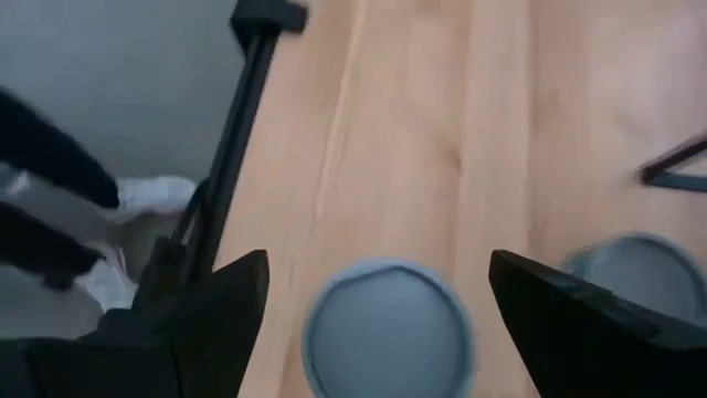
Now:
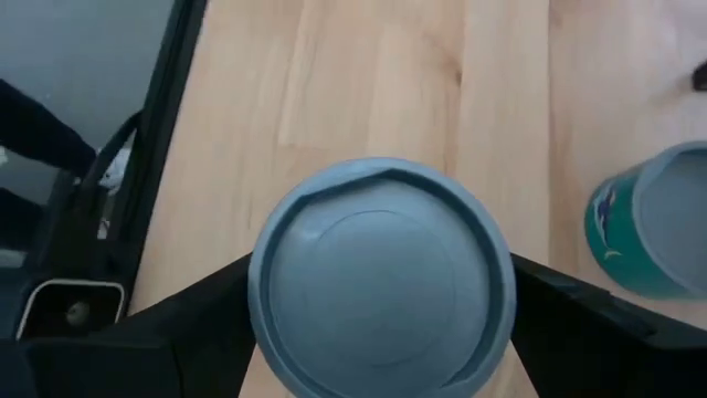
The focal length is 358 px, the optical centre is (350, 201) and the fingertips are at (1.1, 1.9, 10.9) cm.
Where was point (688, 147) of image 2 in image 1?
[631, 237]
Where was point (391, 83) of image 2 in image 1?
[406, 168]
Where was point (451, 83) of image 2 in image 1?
[452, 170]
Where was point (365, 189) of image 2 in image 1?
[380, 277]
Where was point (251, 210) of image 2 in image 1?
[292, 270]
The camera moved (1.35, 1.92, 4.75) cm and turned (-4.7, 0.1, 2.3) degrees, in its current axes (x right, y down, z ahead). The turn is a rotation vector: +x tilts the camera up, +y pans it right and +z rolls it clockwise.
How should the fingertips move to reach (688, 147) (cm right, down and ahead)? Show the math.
Same point in image 1: (631, 237)
Lens distortion: small
Corrected for the turn = (631, 237) rotated by (4.7, -0.1, -2.3) degrees = (630, 196)
Parallax in x = 630 − 688 = -58 px
Pixels from centre = 630 − 350 = 280 px
Depth = (focal length × move right − pixels from centre × move ahead) ÷ parallax = (358 × 1.35 − 280 × 4.75) ÷ (-58) = (483.3 − 1330) ÷ (-58) = -846.7 ÷ (-58) = 14.6 cm
Right of the camera ≈ 14.0 cm
Down from the camera ≈ -2.2 cm
Offset = (right, down, depth) − fingertips = (14.0, -2.2, 14.6) − (1.1, 1.9, 10.9) = (12.9, -4.1, 3.7) cm
Is that point where the fingertips would close? no
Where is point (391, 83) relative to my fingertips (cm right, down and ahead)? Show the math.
Same point in image 1: (406, 168)
Lens distortion: small
Corrected for the turn = (406, 168) rotated by (4.7, -0.1, -2.3) degrees = (404, 136)
Parallax in y = 136 − 83 = 53 px
Pixels from centre = 136 − 201 = -65 px
Depth = (focal length × move down − pixels from centre × move ahead) ÷ parallax = (358 × 1.92 − (-65) × 4.75) ÷ 53 = (687.36 − (-308.75)) ÷ 53 = 996.11 ÷ 53 = 18.8 cm
Right of the camera = (x − centre x) × depth ÷ focal length = (391 − 350) × 18.8 ÷ 358 = 2.2 cm
Down from the camera = (y − centre y) × depth ÷ focal length = (83 − 201) × 18.8 ÷ 358 = -6.2 cm
Offset = (right, down, depth) − fingertips = (2.2, -6.2, 18.8) − (1.1, 1.9, 10.9) = (1.1, -8.1, 7.9) cm
Is that point where the fingertips would close? no
